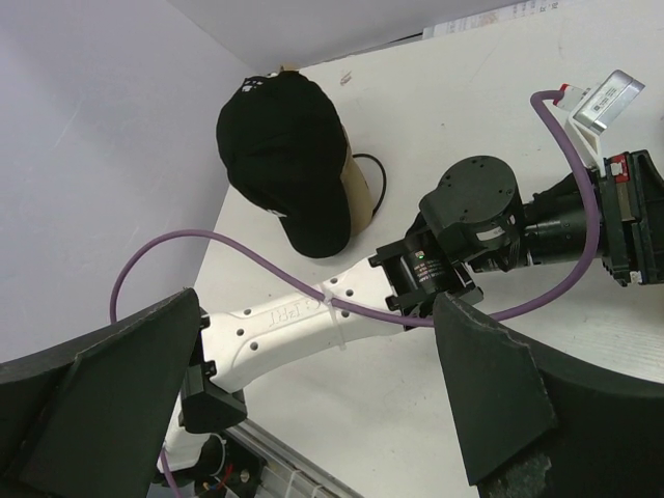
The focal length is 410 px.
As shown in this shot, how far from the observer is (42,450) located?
70 mm

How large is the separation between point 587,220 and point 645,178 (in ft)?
0.171

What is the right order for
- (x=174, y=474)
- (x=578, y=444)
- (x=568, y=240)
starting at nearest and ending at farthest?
(x=578, y=444), (x=568, y=240), (x=174, y=474)

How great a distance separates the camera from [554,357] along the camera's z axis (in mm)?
86

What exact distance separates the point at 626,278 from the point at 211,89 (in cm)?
88.5

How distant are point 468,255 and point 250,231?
0.576 meters

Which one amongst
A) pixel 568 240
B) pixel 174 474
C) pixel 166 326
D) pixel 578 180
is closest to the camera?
pixel 166 326

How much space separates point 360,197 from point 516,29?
0.332 m

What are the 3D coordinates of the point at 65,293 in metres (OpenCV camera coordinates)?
(-0.508, 0.072, 0.767)

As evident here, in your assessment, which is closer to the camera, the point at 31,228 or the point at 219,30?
the point at 31,228

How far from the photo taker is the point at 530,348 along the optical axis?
9.1cm

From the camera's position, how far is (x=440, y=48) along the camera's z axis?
0.663 metres

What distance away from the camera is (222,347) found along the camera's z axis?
0.363 meters

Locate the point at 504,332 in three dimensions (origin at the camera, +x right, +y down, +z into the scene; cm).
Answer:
(4.3, 2.0, 10.2)

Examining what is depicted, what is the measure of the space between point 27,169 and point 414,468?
0.775 metres

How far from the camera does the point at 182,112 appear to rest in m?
0.878

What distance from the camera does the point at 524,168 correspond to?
1.690ft

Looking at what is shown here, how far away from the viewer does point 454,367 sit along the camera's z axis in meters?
0.125

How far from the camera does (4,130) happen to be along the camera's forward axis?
0.664 meters

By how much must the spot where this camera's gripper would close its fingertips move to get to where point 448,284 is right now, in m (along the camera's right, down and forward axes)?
(0.108, 0.009, 0.206)

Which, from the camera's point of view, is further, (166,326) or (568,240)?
(568,240)

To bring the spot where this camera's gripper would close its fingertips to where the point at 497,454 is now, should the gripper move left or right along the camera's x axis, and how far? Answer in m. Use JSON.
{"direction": "right", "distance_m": 0.044}

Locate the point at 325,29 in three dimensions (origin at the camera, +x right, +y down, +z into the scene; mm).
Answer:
(-14, -439, 786)

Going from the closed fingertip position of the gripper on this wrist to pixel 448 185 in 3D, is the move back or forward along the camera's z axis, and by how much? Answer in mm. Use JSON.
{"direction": "forward", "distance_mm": 159}

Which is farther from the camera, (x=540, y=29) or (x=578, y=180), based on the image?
(x=540, y=29)

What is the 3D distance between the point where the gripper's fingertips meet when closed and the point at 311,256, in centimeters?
49.7

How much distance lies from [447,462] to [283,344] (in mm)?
263
